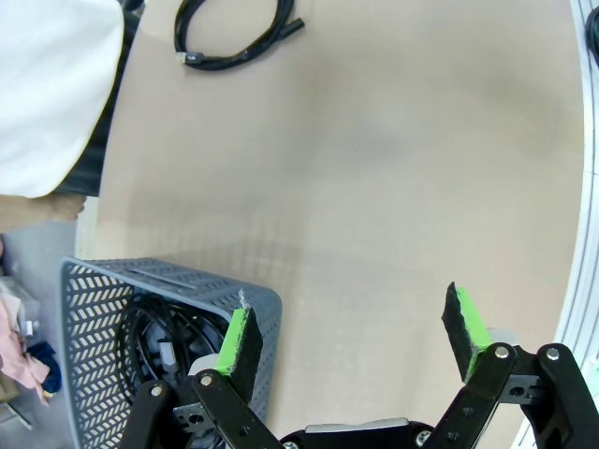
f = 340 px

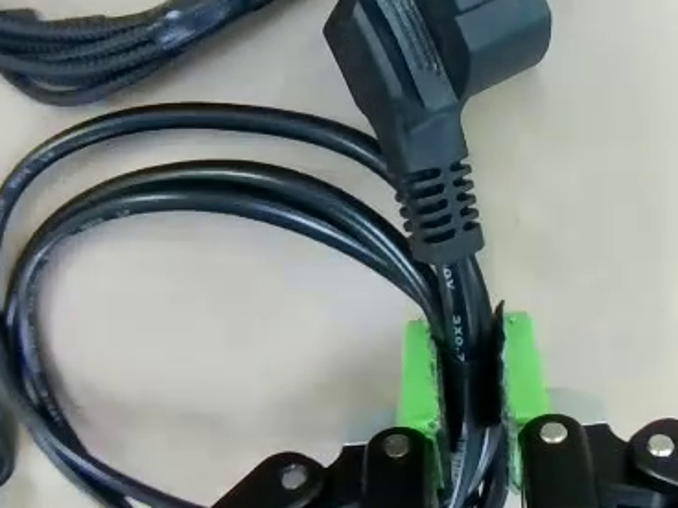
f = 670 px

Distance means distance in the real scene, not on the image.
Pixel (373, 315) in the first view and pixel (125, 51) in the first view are 0.500 metres apart.
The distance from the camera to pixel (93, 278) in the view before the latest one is 0.334 metres.
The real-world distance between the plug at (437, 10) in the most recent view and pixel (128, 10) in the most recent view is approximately 0.089 metres.
